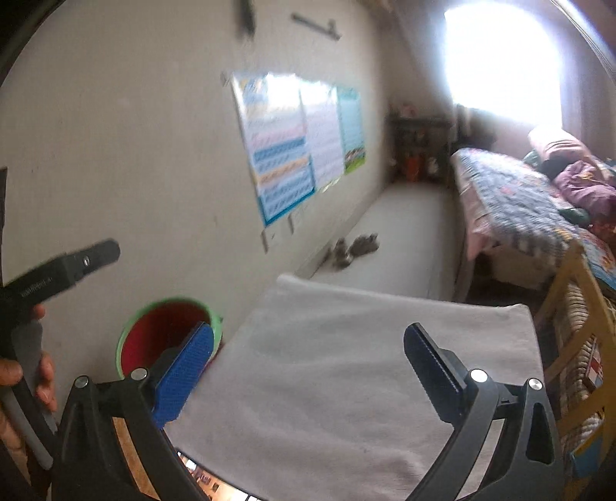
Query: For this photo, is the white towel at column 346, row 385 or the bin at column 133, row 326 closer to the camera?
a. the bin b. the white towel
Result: b
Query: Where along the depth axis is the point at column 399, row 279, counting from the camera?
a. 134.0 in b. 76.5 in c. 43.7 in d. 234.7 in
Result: c
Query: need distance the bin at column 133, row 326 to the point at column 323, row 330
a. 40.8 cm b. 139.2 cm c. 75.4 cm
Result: a
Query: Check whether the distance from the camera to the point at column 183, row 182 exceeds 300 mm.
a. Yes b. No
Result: a
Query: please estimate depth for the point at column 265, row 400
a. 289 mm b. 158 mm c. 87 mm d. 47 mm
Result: a
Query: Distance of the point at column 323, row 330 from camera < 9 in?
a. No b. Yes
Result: a
